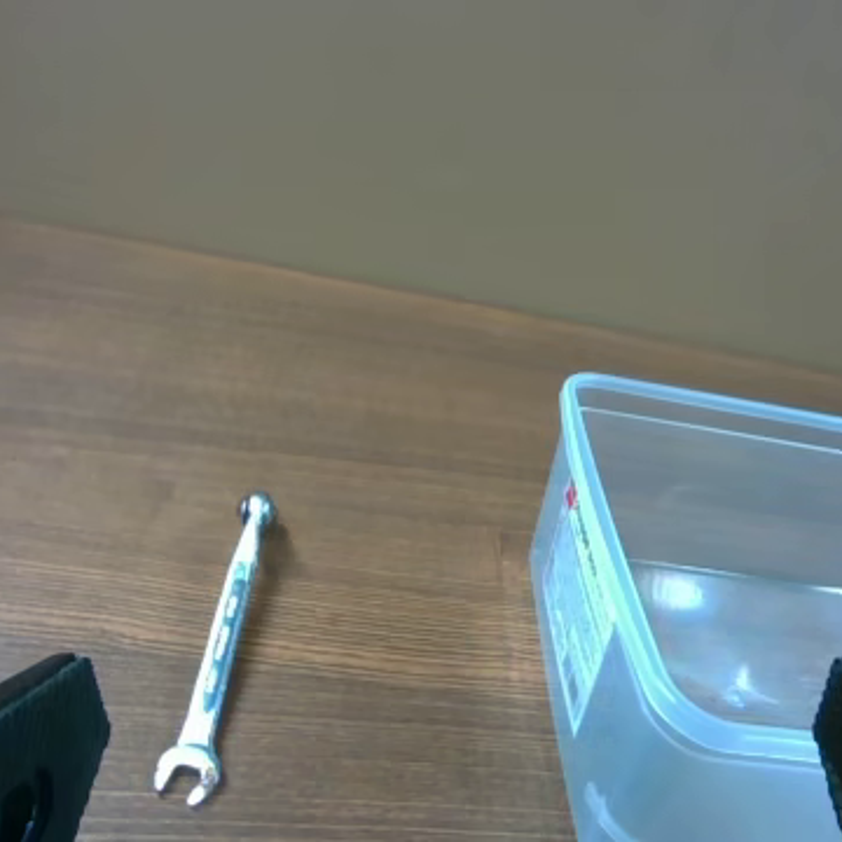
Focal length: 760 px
Q1. Is 'go left' good advice for getting the gripper to the wrench at (192, 756), judging by the camera view?
A1. Yes

Q2. Which way must the camera pan, right or left, for the white label at (571, 583) to leave the frame without ever passing the middle?
A2. Left

Q3. If the white label at (571, 583) and the wrench at (192, 756) were swept leftward together in the camera's view, which of the wrench at (192, 756) or the white label at (571, 583) would be at the back, liable to be bumped from behind?
A3. The white label

